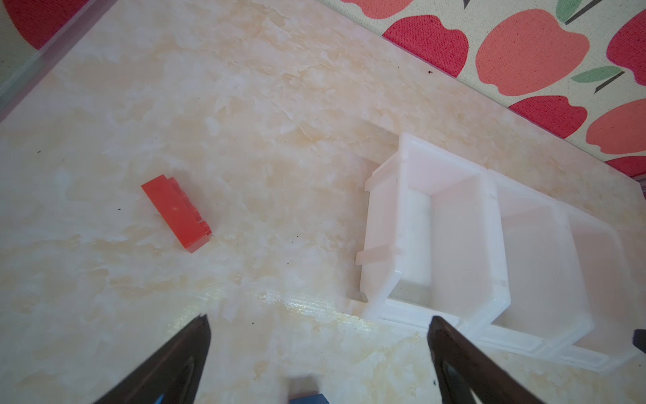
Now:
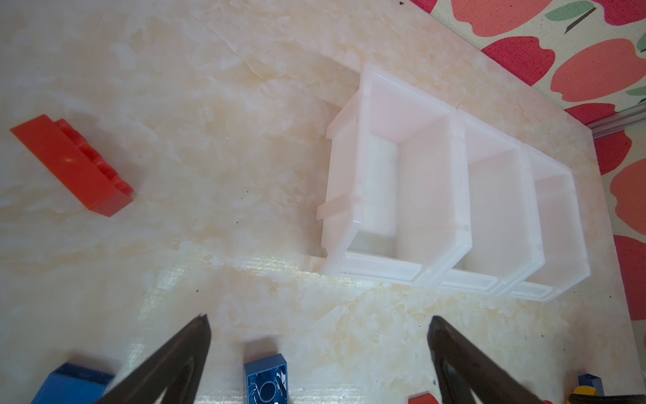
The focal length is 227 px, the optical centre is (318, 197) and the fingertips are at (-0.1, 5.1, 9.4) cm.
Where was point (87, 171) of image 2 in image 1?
[185, 217]
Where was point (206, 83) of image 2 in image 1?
[269, 145]
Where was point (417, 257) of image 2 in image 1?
[454, 309]
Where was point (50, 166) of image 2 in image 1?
[163, 213]
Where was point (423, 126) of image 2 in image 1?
[455, 182]
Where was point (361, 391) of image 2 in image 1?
out of view
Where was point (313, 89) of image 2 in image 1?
[353, 148]
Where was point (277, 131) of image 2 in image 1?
[323, 184]
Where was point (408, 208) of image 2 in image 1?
[443, 259]
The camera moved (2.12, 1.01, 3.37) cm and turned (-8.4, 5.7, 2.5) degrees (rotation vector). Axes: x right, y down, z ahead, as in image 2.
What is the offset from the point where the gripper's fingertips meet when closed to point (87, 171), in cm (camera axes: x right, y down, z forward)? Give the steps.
In image 1: (185, 217)
Lens distortion: small
Without the rotation = (185, 217) rotated by (8.4, -5.7, -2.5) degrees = (154, 191)
Disparity in x = 154 - 87 = 67 px
Pixels from centre = 154 - 318 = -164 px
Depth = (focal length * move right - pixels from centre * move ahead) / disparity = (227 * 2.12 - (-164) * 3.37) / 67 = (481.24 - (-552.68)) / 67 = 1033.92 / 67 = 15.4 cm
Right of the camera = (x - centre x) * depth / focal length = (87 - 318) * 15.4 / 227 = -15.7 cm
Down from the camera = (y - centre y) * depth / focal length = (171 - 197) * 15.4 / 227 = -1.8 cm
From the fingertips = (right, down, depth) - fingertips = (-15.7, -1.8, 15.4) - (-0.1, 5.1, 9.4) = (-15.6, -6.9, 6.0) cm
Between the fingers? no
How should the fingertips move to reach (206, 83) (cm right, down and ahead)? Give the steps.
In image 1: (269, 145)
Lens distortion: small
Without the rotation = (269, 145) rotated by (8.4, -5.7, -2.5) degrees = (239, 109)
Disparity in x = 239 - 206 = 33 px
Pixels from centre = 239 - 318 = -79 px
Depth = (focal length * move right - pixels from centre * move ahead) / disparity = (227 * 2.12 - (-79) * 3.37) / 33 = (481.24 - (-266.23)) / 33 = 747.47 / 33 = 22.7 cm
Right of the camera ~ -11.3 cm
Down from the camera ~ -10.7 cm
From the fingertips = (right, down, depth) - fingertips = (-11.3, -10.7, 22.7) - (-0.1, 5.1, 9.4) = (-11.2, -15.8, 13.3) cm
Between the fingers? no
